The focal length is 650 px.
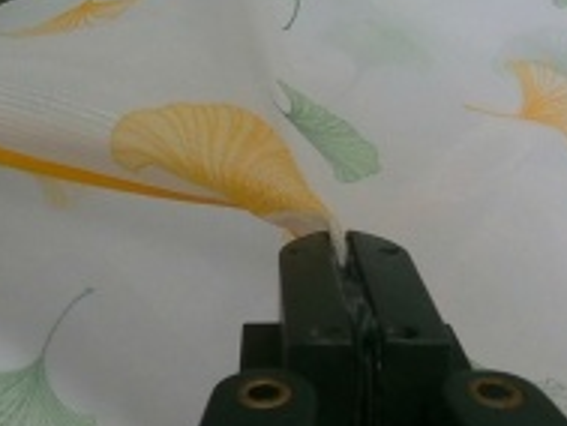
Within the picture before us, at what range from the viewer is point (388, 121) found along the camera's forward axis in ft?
0.904

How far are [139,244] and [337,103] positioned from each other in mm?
105

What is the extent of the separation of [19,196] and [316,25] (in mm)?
155

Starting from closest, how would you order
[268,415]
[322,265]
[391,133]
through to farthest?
[268,415]
[322,265]
[391,133]

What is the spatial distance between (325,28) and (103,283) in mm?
161

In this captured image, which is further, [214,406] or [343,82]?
[343,82]

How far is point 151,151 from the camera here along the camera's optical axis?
18.4 cm

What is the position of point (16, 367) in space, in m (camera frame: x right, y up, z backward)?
(-0.089, -0.051, -0.213)

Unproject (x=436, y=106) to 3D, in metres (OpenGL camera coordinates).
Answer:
(0.065, 0.045, -0.280)

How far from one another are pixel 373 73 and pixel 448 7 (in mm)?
60

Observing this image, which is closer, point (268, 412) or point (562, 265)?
point (268, 412)

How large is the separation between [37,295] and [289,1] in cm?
18.6

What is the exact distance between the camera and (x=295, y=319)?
0.090 m

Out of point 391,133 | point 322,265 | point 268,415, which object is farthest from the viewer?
point 391,133

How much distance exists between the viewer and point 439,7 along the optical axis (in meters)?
0.319

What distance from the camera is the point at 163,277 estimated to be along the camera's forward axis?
0.761 ft

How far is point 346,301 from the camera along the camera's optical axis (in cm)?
9.6

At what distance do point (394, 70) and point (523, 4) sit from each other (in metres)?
0.081

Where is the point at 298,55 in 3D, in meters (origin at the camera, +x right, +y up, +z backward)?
(0.007, 0.071, -0.301)

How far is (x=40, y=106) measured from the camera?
0.188 metres

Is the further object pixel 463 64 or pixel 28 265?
pixel 463 64

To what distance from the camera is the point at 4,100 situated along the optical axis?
0.620 ft

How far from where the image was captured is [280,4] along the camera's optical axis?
0.322 meters
